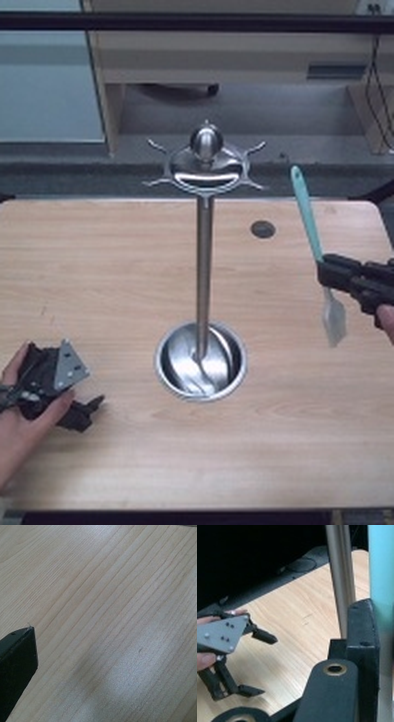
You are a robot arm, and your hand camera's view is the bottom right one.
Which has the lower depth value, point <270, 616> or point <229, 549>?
point <270, 616>

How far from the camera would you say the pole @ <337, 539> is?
21.6 cm

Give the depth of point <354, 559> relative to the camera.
77.9 cm

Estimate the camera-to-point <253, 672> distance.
54.8 cm

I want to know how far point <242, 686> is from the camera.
46.7 cm

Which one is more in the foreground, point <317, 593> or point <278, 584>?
point <317, 593>

